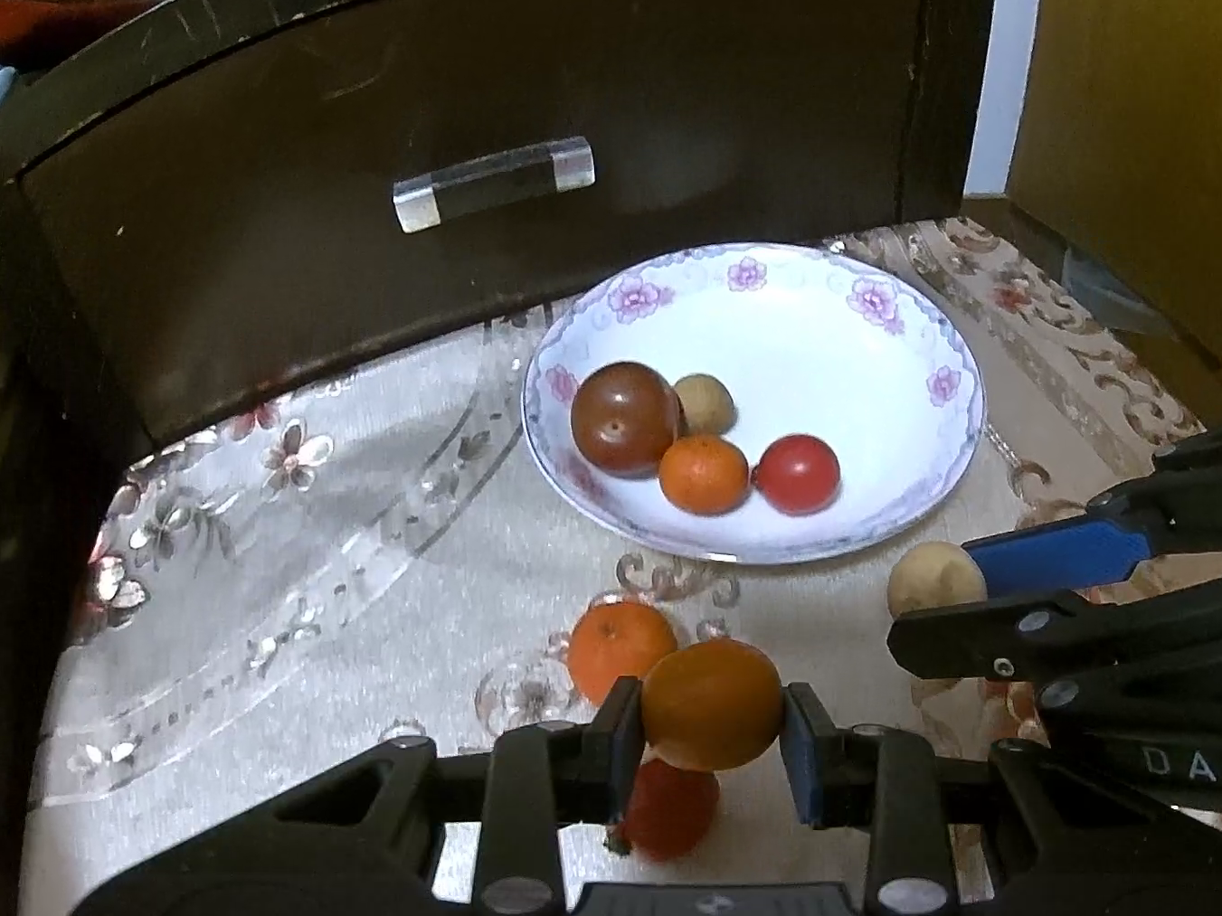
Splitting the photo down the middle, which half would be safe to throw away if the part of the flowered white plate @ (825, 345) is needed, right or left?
Left
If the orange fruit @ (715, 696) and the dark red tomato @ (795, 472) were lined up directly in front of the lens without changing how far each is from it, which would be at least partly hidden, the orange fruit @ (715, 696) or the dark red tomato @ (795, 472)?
The dark red tomato
